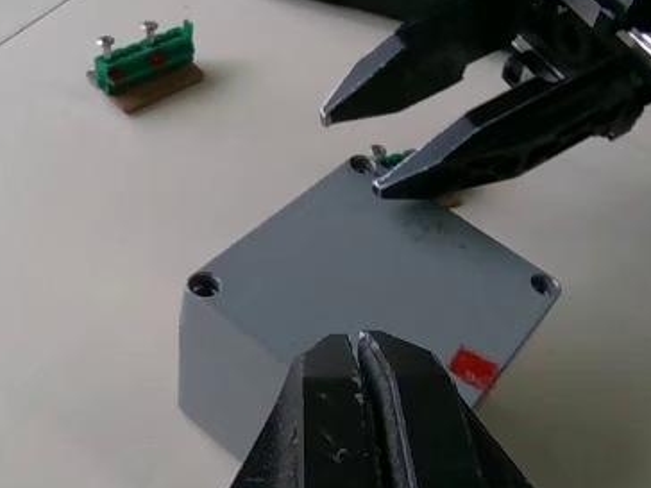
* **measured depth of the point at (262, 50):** 344 mm
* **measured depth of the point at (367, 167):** 211 mm
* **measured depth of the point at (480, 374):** 171 mm
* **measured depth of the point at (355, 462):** 64 mm
